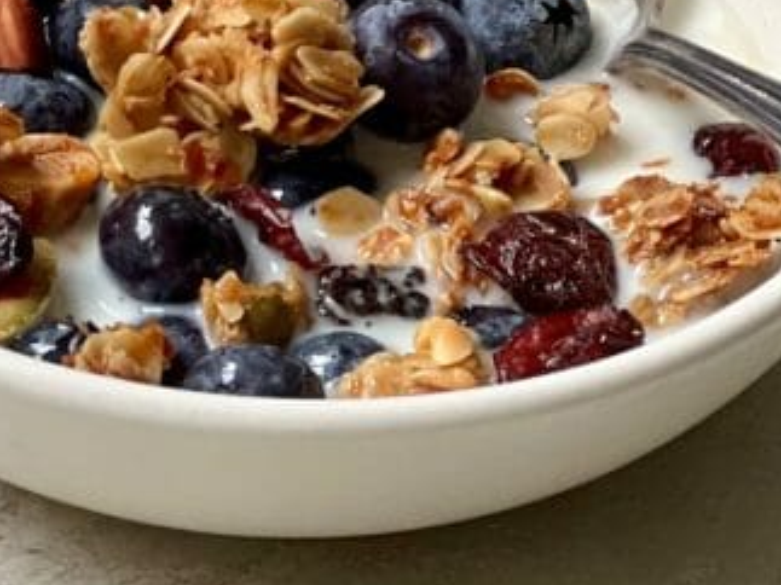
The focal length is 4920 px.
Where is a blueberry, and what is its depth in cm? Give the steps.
Pixel: (168, 242)
Edges: (102, 235), (245, 247)
Size in pixels = sqrt((245 - 102)^2 + (247 - 235)^2) = 144 px
Physical size: about 1.6 cm
Distance from the camera = focal length * physical size / size in pixels = 4920 * 1.6 / 144 = 54.7 cm
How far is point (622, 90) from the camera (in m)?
0.584
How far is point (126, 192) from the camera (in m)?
0.557
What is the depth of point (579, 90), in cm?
57.8
